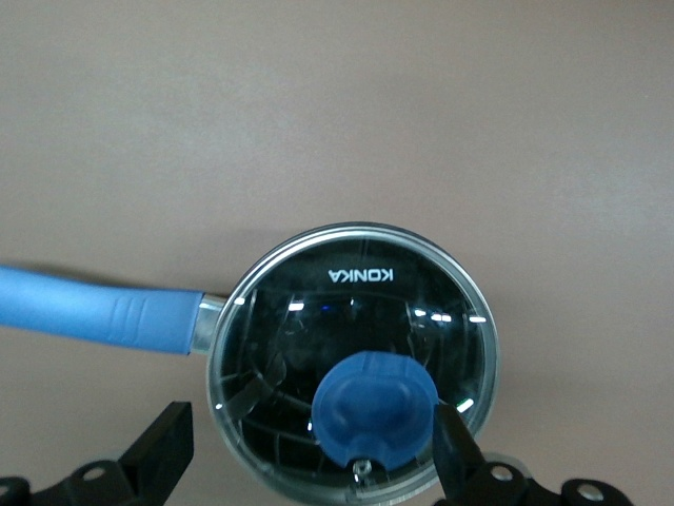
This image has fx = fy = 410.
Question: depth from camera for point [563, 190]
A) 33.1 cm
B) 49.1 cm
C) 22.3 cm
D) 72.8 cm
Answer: A

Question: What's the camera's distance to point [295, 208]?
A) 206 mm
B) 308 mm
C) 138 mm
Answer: B

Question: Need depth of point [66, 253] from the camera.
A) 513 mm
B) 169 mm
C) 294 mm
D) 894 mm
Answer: C

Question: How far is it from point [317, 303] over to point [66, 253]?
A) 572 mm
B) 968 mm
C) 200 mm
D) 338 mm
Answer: C

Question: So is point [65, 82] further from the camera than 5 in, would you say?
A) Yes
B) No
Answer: A

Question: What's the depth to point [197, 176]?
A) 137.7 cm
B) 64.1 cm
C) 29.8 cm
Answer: C

